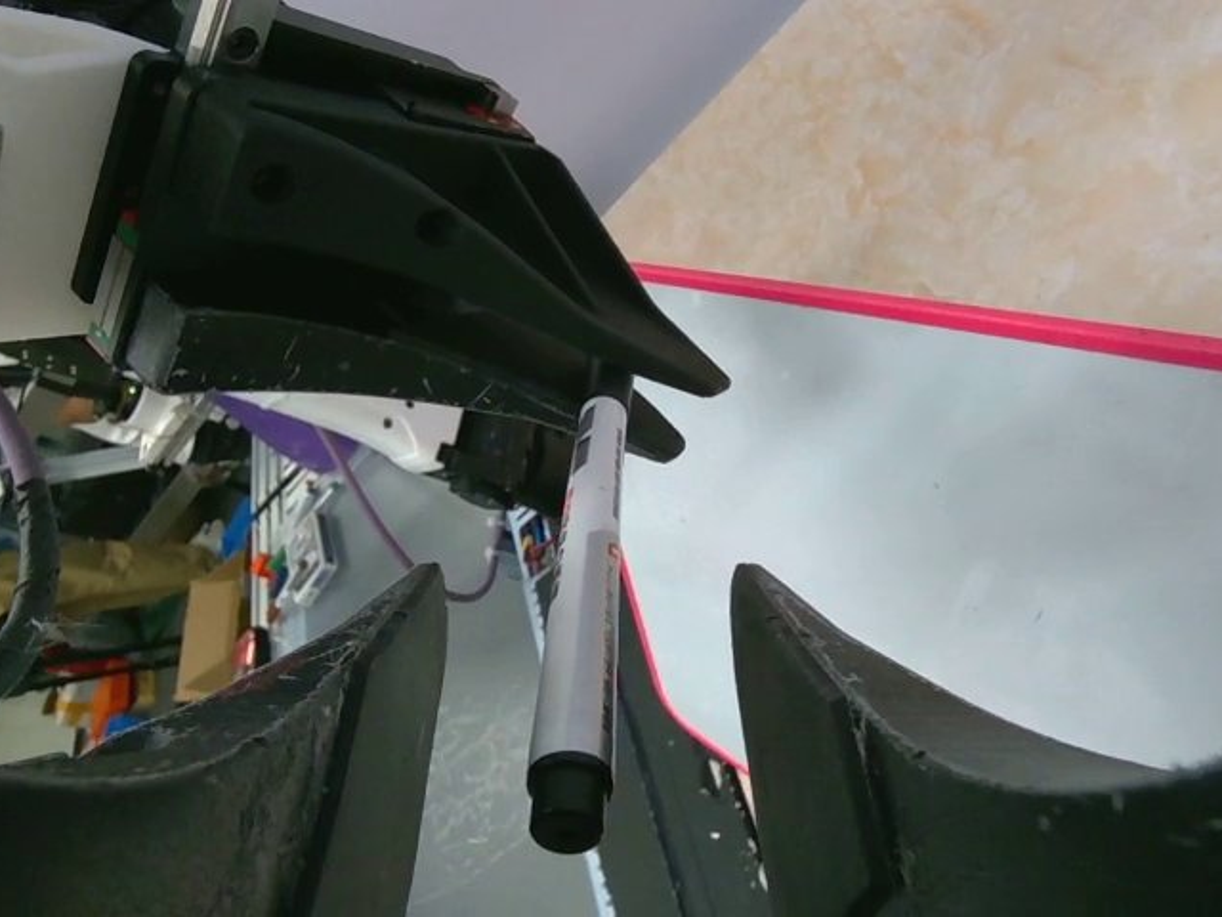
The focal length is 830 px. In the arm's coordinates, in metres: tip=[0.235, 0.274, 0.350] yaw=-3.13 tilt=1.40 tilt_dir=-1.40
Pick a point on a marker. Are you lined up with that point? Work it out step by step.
Marker: pixel (587, 572)
Spot straight below the gripper: (1091, 757)
Error right in the picture: about 0.008 m (measured in the arm's xy plane; from this camera angle, the point appears left of the landing spot)
Error up in the picture: about -0.003 m
Picture right, in the arm's axes = (cos(yaw), sin(yaw)) = (cos(-3.13), sin(-3.13)) = (-1.000, -0.012)
Picture up, in the arm's axes = (-sin(yaw), cos(yaw)) = (0.012, -1.000)
Move = error right * picture right + error up * picture up = 0.008 * (-1.000, -0.012) + (-0.003) * (0.012, -1.000) = (-0.008, 0.003) m
Goal = tip + move = (0.235, 0.274) + (-0.008, 0.003) = (0.227, 0.277) m
Distance to move = sqrt((-0.008)^2 + 0.003^2) = 0.009 m
Lined up (within 0.02 m)? 0.009 < 0.02, so yes
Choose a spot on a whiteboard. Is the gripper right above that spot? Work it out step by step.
Whiteboard: pixel (1110, 533)
Spot straight below the gripper: (1091, 757)
Error right in the picture: about 0.061 m
Error up in the picture: about 0.034 m
Picture right, in the arm's axes = (cos(yaw), sin(yaw)) = (cos(-3.13), sin(-3.13)) = (-1.000, -0.012)
Picture up, in the arm's axes = (-sin(yaw), cos(yaw)) = (0.012, -1.000)
Move = error right * picture right + error up * picture up = 0.061 * (-1.000, -0.012) + 0.034 * (0.012, -1.000) = (-0.061, -0.035) m
Goal = tip + move = (0.235, 0.274) + (-0.061, -0.035) = (0.174, 0.239) m
Distance to move = sqrt((-0.061)^2 + (-0.035)^2) = 0.070 m
Lined up (within 0.02 m)? 0.070 >= 0.02, so no
